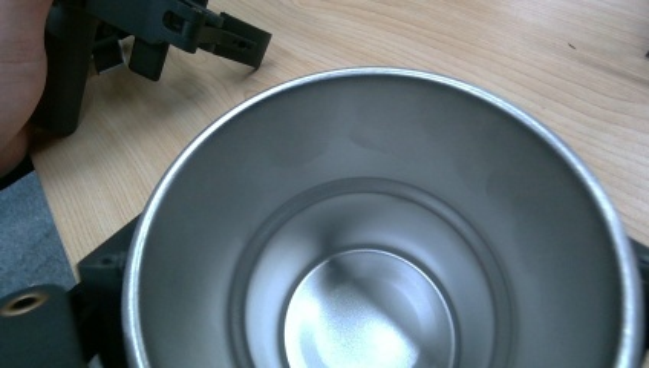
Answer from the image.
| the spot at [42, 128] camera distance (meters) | 0.204 |
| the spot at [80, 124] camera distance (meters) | 0.218 |
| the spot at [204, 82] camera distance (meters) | 0.227 |
